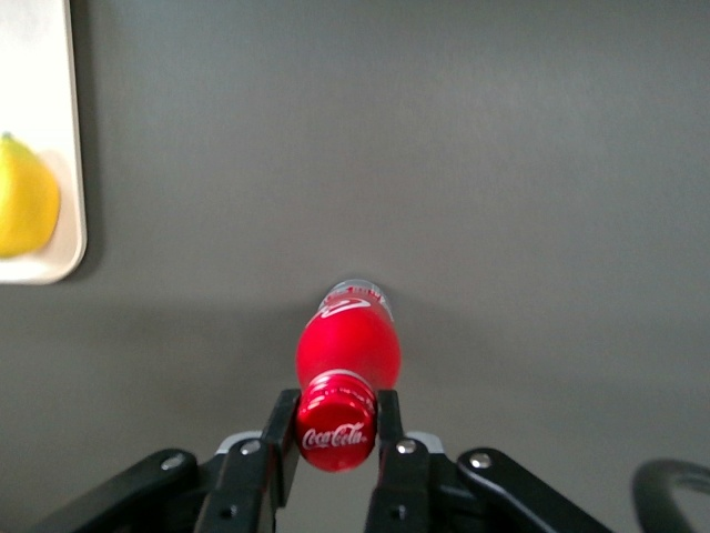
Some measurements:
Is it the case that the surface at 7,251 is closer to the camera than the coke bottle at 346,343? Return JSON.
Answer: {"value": false}
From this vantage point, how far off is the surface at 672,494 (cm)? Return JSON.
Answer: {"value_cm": 33.3}
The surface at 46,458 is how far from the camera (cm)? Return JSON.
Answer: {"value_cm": 33.9}
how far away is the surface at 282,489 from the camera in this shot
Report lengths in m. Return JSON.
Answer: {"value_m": 0.122}
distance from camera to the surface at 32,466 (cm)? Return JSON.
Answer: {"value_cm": 34.0}
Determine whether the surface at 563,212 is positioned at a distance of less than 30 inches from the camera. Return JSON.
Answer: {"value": true}
